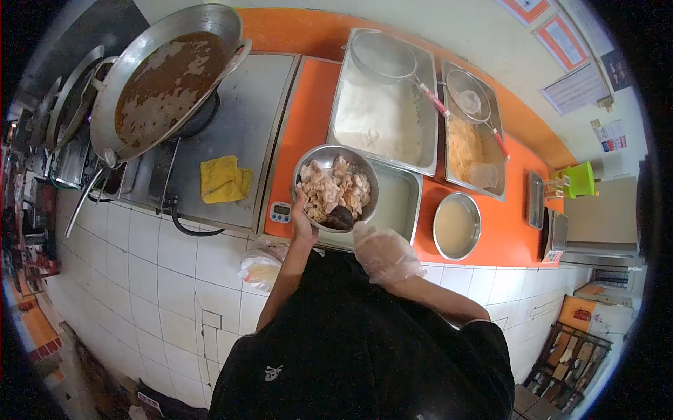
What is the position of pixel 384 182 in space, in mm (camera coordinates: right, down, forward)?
(181, -79, 631)

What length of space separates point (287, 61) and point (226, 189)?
0.53m

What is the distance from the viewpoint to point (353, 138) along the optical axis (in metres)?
0.65

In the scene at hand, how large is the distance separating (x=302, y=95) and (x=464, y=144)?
0.66 meters

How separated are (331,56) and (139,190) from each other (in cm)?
86.1

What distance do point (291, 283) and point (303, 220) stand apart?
0.13 m

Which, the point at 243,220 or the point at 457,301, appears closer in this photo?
the point at 457,301

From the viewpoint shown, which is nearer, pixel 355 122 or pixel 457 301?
pixel 457 301

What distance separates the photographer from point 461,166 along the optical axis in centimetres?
70.3

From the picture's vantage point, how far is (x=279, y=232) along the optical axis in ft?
2.05

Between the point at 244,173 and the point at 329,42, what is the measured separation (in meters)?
0.61

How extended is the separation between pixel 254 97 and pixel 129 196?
2.048 ft

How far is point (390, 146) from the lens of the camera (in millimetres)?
675

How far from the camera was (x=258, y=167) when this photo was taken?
0.65 meters

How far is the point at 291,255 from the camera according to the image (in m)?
0.42

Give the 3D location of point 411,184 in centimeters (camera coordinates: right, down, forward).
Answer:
(26.3, -7.5, 61.0)

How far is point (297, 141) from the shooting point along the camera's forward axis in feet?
2.14

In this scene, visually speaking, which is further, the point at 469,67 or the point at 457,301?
the point at 469,67

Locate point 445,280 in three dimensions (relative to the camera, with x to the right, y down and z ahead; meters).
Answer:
(1.057, 0.626, 1.584)

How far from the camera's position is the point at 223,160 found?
62.7 centimetres

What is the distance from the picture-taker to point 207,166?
62.0cm
